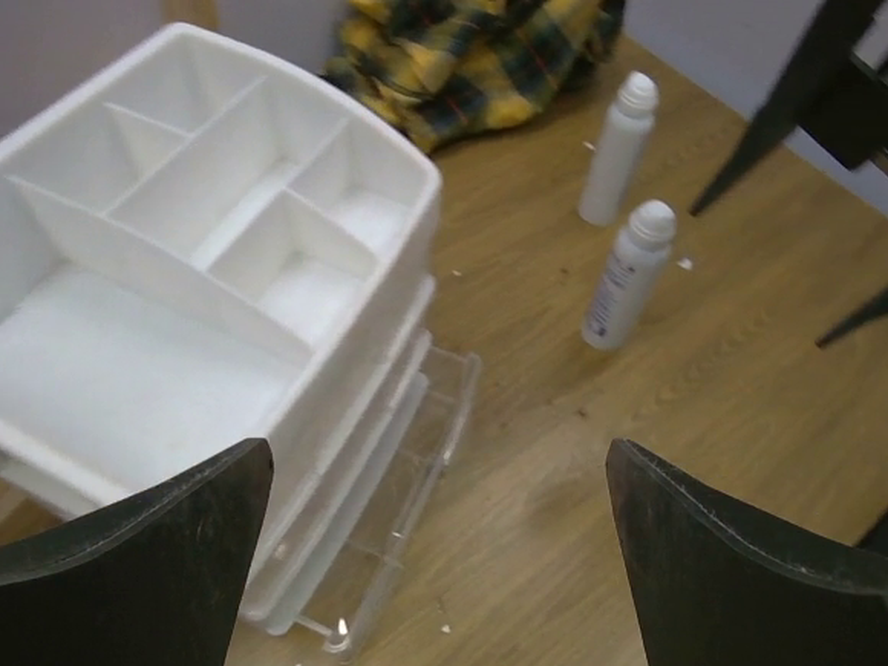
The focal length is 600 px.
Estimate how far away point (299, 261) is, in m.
0.322
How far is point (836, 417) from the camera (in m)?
0.546
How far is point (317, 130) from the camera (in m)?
0.333
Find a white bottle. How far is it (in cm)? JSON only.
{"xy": [628, 126], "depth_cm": 54.6}
